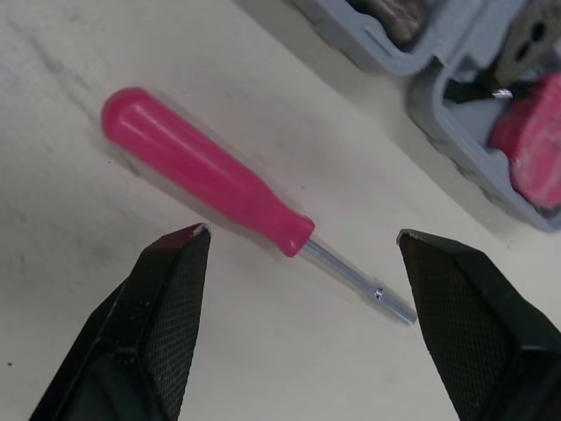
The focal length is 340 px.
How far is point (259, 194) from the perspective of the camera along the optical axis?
0.426 ft

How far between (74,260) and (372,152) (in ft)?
0.422

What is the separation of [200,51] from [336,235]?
9.5 cm

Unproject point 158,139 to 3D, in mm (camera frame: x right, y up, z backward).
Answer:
(-40, 24, -111)

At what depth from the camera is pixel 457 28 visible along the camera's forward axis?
0.433 ft

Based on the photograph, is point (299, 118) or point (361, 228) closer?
point (299, 118)

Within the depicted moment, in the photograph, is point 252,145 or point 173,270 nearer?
point 173,270

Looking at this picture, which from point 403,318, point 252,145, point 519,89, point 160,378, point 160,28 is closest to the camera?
point 160,378

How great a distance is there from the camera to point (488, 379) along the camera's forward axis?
0.205 ft

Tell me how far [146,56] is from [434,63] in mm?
110

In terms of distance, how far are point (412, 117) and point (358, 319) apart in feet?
0.333

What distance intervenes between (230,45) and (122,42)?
0.119 feet

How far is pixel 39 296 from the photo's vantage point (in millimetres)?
125

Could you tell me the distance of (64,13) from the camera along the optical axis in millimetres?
107

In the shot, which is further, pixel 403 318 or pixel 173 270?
pixel 403 318

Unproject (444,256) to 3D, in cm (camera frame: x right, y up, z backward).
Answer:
(3.7, -0.9, -7.7)

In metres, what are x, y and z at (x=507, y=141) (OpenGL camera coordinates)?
(0.107, 0.034, -0.159)

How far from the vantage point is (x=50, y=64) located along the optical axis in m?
0.109

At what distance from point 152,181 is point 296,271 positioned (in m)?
0.073

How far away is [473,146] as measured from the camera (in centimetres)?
14.7

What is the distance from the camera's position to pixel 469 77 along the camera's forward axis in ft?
0.486

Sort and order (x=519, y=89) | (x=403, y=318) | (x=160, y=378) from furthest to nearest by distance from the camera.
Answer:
1. (x=403, y=318)
2. (x=519, y=89)
3. (x=160, y=378)

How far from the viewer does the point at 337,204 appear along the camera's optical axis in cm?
15.5
